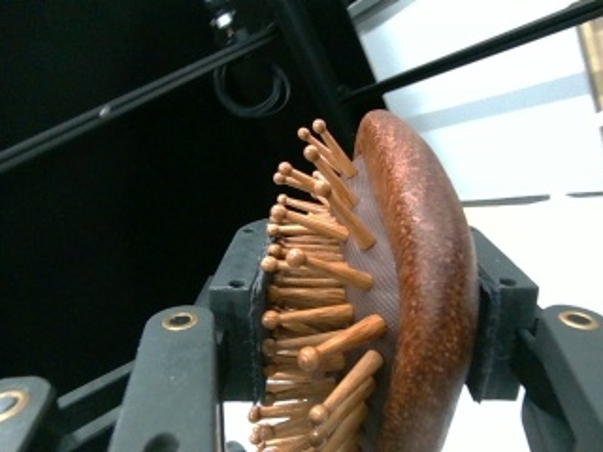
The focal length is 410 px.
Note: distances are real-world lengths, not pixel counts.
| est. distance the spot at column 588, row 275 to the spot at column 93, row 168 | 119.6 centimeters |
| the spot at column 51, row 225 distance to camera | 111.8 centimeters |
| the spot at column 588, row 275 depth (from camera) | 33.0 centimeters |
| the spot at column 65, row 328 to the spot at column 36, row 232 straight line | 27.4 centimeters |
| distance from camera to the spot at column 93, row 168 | 117.2 centimeters |
